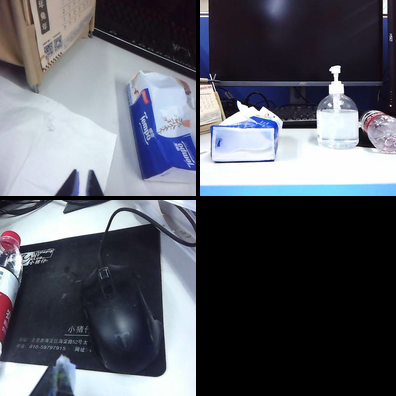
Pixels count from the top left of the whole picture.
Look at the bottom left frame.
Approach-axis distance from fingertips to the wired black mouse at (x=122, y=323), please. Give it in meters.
0.068

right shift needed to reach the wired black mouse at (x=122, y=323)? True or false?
True.

